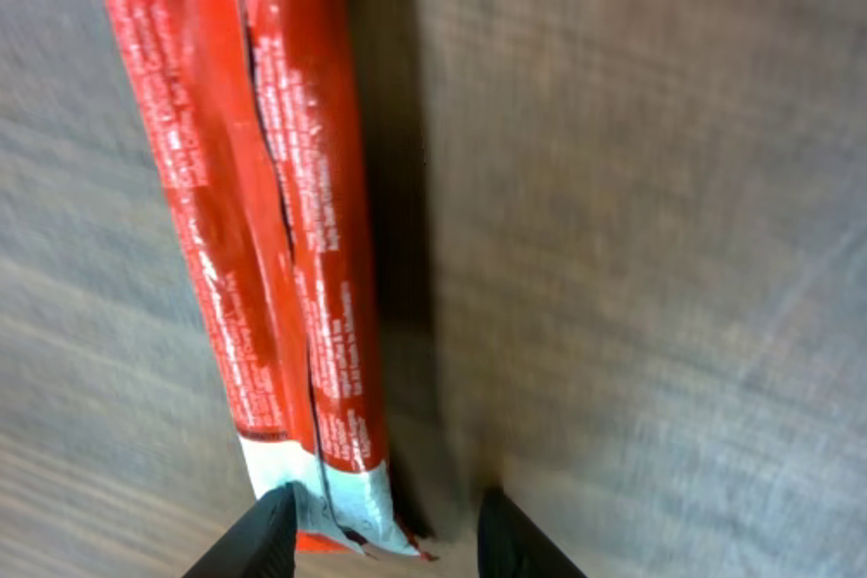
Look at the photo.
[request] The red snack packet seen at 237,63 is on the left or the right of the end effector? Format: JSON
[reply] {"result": "left"}
